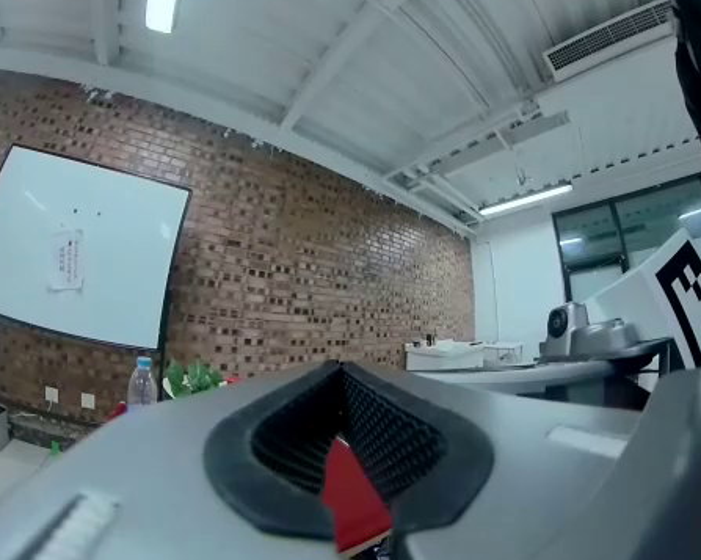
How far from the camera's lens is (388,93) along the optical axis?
66.00 inches

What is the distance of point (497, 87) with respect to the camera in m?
1.49

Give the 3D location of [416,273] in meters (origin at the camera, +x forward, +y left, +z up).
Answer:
(2.823, -0.796, 0.068)

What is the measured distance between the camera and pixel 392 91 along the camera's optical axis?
1.66m

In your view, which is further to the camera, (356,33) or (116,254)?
(356,33)

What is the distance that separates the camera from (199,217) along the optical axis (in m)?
1.43

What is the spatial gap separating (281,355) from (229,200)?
122.8 centimetres

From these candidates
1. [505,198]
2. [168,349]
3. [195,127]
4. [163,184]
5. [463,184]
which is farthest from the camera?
[505,198]

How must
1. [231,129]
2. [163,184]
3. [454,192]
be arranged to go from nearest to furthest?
[163,184], [231,129], [454,192]

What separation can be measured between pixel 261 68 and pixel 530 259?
166.88 inches

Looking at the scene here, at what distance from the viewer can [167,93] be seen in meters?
1.22

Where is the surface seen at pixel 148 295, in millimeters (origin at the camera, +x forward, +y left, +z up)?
(982, 1025, -109)

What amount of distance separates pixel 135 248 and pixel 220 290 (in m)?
0.62

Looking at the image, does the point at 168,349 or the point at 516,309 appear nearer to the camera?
the point at 168,349

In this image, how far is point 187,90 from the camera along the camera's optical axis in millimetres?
1320

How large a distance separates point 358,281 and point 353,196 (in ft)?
2.87

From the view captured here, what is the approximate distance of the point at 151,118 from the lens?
116.8cm

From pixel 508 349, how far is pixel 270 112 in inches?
152.12

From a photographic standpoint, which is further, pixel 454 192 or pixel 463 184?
pixel 463 184

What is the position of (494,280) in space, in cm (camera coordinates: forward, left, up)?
(354.8, -233.4, -4.5)

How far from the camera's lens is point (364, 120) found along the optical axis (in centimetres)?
199.2

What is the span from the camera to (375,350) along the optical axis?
2298mm

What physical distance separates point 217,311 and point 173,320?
29.1 cm
